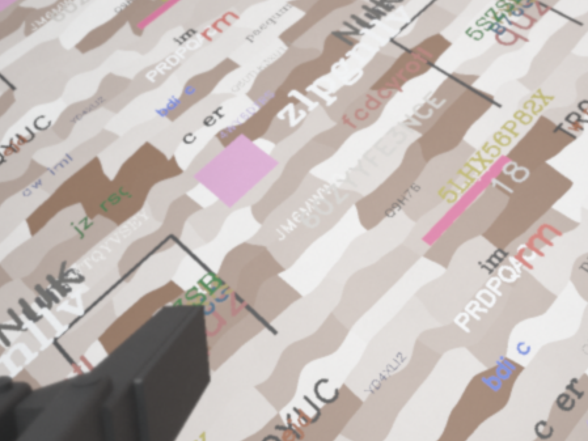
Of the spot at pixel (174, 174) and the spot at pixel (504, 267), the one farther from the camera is the spot at pixel (174, 174).
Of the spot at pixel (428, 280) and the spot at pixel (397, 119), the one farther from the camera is the spot at pixel (397, 119).
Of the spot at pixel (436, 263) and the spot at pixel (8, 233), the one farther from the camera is the spot at pixel (8, 233).
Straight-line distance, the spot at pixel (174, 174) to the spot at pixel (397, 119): 138 mm.
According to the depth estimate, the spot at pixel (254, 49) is 462 mm from the camera.
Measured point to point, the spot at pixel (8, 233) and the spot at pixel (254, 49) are 189 mm apart.
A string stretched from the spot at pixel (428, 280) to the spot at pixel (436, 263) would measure 11 mm.
